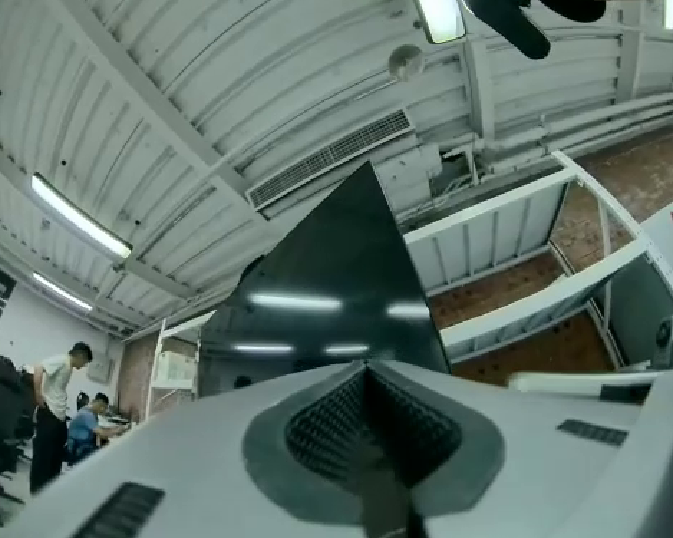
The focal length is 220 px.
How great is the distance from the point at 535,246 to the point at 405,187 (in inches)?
37.27

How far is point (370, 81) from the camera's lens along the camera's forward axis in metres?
1.08

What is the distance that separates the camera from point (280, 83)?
1089 millimetres

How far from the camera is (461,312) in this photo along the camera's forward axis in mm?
1155

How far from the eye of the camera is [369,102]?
1209 mm

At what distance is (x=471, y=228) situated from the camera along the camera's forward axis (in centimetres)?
81.5

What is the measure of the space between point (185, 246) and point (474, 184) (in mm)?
2883

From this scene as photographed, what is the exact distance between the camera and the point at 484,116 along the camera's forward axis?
1.05 meters

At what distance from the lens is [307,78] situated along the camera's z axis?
3.508 feet

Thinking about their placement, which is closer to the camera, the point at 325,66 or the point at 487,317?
the point at 487,317

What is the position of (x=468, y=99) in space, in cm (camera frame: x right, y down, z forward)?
(92.9, -122.1, 111.2)

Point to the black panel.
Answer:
[332,287]

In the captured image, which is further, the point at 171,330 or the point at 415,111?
the point at 171,330

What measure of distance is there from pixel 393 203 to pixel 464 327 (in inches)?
45.94

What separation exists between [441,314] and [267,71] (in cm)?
186.4

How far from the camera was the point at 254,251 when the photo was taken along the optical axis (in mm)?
2384

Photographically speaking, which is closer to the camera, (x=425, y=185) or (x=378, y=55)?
(x=378, y=55)

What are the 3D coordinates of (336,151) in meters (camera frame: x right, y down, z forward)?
(-0.011, -0.751, 1.266)
